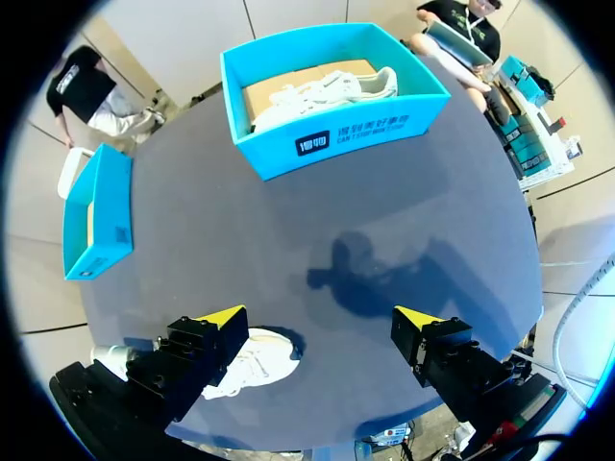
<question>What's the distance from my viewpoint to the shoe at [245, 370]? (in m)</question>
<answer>Around 0.25m</answer>
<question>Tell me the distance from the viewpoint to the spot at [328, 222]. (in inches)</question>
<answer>Around 14in</answer>
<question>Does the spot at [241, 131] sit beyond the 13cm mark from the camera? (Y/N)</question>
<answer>Y</answer>
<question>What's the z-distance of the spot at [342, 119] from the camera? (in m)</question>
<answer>Around 0.26m</answer>
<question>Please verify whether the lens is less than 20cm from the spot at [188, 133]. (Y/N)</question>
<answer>N</answer>
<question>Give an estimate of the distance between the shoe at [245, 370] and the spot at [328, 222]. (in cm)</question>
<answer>Around 29cm</answer>
